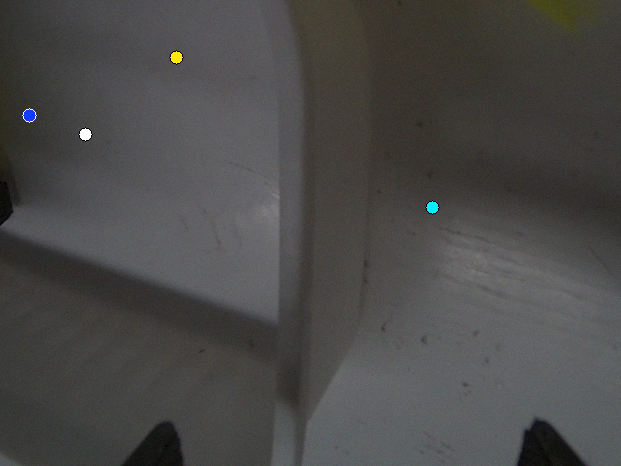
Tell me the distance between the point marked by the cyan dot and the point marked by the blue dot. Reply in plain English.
The vector from the point marked by the cyan dot to the point marked by the blue dot has a length of 0.170 metres.
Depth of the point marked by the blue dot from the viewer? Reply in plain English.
The depth at the point marked by the blue dot is 0.220 metres.
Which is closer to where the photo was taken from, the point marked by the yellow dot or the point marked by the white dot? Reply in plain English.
Of the point marked by the yellow dot and the point marked by the white dot, the shallower in depth is the point marked by the yellow dot.
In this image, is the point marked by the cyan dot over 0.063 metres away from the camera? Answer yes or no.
yes
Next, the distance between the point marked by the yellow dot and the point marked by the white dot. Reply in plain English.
The point marked by the yellow dot and the point marked by the white dot sit about 0.056 metres from each other.
